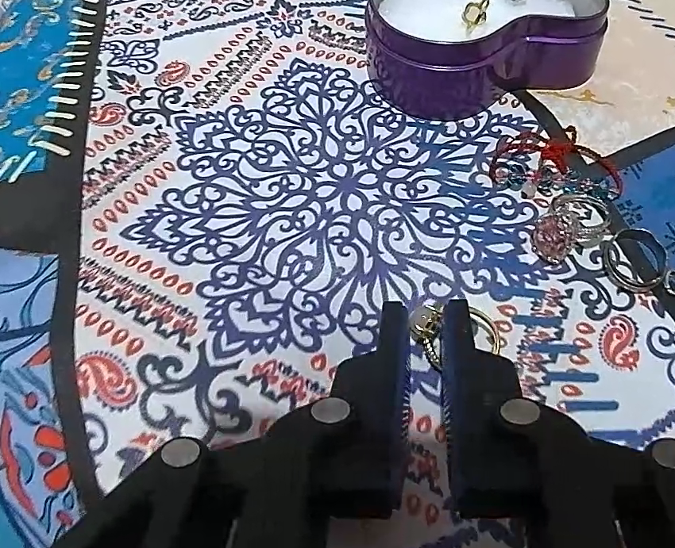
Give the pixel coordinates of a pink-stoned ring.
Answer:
[554, 233]

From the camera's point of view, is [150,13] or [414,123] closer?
[414,123]

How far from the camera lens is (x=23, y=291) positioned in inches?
4.55

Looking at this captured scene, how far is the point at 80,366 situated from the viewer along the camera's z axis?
10.5 centimetres

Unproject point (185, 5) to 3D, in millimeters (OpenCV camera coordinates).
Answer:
(-80, -125, 204)

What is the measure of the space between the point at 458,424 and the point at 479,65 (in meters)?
0.121

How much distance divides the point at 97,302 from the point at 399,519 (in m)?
0.090

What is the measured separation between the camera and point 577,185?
148mm

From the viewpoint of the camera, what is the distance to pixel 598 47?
15.8 cm

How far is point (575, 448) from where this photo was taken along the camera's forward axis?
68 millimetres

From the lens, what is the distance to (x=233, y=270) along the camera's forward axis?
13.8cm

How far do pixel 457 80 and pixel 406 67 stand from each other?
1.8cm

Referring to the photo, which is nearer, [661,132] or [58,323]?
[58,323]

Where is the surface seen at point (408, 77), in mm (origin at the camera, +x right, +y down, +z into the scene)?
(23, -67, 155)

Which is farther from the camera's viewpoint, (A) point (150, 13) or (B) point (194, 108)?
(A) point (150, 13)

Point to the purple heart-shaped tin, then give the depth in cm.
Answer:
(484, 64), 14.8 cm

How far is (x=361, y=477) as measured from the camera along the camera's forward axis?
0.074m

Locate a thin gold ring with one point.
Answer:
(487, 325)

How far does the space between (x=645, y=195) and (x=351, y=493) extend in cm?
13.8

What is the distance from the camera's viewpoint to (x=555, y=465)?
6.6 cm
